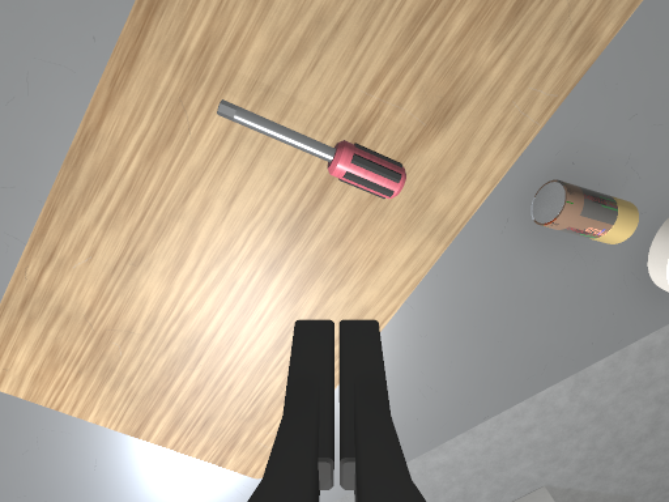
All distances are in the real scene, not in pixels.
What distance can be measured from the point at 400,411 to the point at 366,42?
0.980 feet

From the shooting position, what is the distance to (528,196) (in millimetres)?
284

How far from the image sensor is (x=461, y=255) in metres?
0.295

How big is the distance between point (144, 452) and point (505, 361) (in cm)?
32.6

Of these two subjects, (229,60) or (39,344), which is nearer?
(229,60)

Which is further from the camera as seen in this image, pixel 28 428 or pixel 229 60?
pixel 28 428

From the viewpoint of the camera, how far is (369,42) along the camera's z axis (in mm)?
233

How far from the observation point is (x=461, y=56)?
9.52 inches

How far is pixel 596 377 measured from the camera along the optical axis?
5.052 ft

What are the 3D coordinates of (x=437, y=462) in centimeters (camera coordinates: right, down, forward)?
(43.3, 89.1, 161.5)

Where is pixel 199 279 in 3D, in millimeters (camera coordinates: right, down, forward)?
(-98, 20, 277)

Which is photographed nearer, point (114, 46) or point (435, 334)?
point (114, 46)

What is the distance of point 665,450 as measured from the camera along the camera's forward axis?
1.768 meters

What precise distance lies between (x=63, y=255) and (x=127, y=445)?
17.5cm

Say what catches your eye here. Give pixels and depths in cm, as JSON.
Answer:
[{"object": "battery", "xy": [584, 212], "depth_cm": 25.7}, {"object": "screwdriver", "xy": [340, 158], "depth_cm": 23.3}]

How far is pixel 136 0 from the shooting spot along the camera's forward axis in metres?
0.211

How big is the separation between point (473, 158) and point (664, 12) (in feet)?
0.484

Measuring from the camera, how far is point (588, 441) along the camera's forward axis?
5.511 ft
